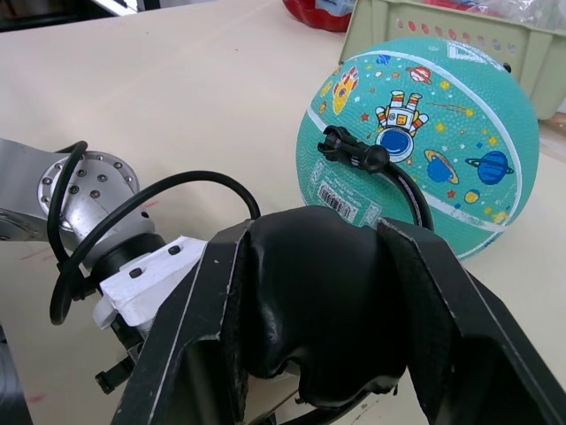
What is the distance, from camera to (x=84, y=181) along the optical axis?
210 millimetres

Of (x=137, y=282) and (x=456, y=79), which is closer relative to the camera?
(x=137, y=282)

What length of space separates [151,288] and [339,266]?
109mm

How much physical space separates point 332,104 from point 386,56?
0.155ft

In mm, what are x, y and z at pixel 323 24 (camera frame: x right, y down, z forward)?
(81, -351, 651)

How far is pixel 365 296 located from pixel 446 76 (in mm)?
182

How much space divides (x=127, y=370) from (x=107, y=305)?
6.3 centimetres

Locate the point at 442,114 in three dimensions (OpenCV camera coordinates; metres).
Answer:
(0.096, -0.056, 0.201)

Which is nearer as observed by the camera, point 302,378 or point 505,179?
point 302,378

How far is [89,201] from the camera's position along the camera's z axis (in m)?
0.205

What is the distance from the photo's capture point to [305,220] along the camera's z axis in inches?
3.44

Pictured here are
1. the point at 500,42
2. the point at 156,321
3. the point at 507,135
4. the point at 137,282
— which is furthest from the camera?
the point at 500,42

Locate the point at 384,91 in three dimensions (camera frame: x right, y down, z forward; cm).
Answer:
(6.4, -7.2, 21.0)

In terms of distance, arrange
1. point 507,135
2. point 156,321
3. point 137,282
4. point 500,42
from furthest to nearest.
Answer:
point 500,42 → point 507,135 → point 137,282 → point 156,321

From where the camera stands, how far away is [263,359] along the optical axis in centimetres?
6.9

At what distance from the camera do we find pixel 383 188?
21.1cm

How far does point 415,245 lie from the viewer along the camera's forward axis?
0.073 m

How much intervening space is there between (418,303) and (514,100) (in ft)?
0.652

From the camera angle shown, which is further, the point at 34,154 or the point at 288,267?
the point at 34,154

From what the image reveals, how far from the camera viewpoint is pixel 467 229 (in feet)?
0.699

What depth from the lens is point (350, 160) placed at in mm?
199

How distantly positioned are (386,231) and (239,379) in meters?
0.050

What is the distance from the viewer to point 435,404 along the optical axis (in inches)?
2.47
